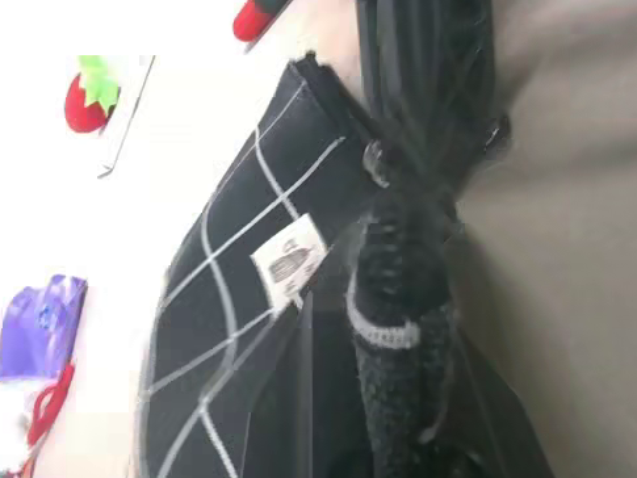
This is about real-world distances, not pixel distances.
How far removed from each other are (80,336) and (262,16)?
343 mm

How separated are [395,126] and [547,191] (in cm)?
3.5

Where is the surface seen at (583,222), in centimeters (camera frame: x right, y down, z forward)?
(5.0, -0.3, 9.8)

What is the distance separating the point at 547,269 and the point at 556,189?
0.057 feet

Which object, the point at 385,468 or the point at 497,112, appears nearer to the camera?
the point at 385,468

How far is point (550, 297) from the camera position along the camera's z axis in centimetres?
9.7

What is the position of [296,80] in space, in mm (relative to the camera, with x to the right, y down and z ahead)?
(-8, -55, 182)

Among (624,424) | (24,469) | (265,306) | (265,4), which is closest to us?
(624,424)

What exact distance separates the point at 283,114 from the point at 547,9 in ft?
0.287

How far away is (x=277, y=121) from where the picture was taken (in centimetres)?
18.0

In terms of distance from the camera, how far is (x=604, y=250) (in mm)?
92

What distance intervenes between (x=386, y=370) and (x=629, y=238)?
6.0 centimetres

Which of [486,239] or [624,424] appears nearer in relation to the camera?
[624,424]

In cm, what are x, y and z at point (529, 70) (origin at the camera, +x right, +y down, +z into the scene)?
(4.9, -3.9, 12.1)

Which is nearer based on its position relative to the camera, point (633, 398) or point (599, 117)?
point (633, 398)

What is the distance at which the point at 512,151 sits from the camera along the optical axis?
0.117 m

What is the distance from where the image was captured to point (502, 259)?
0.110 metres

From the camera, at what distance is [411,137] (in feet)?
0.385

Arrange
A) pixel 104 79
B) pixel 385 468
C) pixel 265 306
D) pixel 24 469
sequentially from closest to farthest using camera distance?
pixel 385 468, pixel 265 306, pixel 24 469, pixel 104 79

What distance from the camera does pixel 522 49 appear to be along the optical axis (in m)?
0.125

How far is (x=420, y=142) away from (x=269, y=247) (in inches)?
2.14

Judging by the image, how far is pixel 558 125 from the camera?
0.361 feet

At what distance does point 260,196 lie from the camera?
0.166 m
